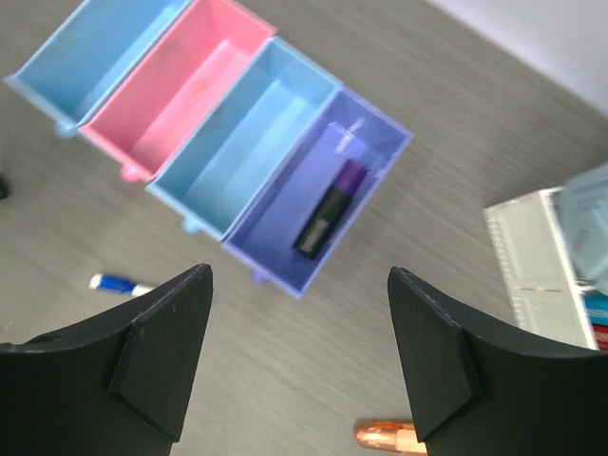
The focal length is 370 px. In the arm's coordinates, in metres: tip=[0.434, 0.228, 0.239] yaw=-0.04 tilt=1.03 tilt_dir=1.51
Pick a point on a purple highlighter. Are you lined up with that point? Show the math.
Purple highlighter: pixel (332, 208)
Going straight down, the gripper lands at: (294, 280)
Offset right in the image ≈ 0.036 m
Offset up in the image ≈ 0.068 m
Image right, in the arm's axes = (cos(yaw), sin(yaw)) = (cos(-0.04), sin(-0.04)) = (0.999, -0.040)
Image up, in the arm's axes = (-sin(yaw), cos(yaw)) = (0.040, 0.999)
Move = offset right × image right + offset up × image up = 0.036 × (0.999, -0.040) + 0.068 × (0.040, 0.999) = (0.039, 0.066) m
New position = tip + move = (0.434, 0.228) + (0.039, 0.066) = (0.473, 0.294) m
Distance to move = √(0.039² + 0.066²) = 0.077 m
Lined up (within 0.02 m)? 0.077 ≥ 0.02, so no
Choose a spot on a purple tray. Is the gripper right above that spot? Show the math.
Purple tray: pixel (351, 130)
Going straight down, the gripper lands at: (294, 280)
Offset right in the image ≈ 0.055 m
Offset up in the image ≈ 0.147 m
Image right, in the arm's axes = (cos(yaw), sin(yaw)) = (cos(-0.04), sin(-0.04)) = (0.999, -0.040)
Image up, in the arm's axes = (-sin(yaw), cos(yaw)) = (0.040, 0.999)
Move = offset right × image right + offset up × image up = 0.055 × (0.999, -0.040) + 0.147 × (0.040, 0.999) = (0.061, 0.145) m
New position = tip + move = (0.434, 0.228) + (0.061, 0.145) = (0.495, 0.373) m
Distance to move = √(0.061² + 0.145²) = 0.157 m
Lined up (within 0.02 m)? 0.157 ≥ 0.02, so no
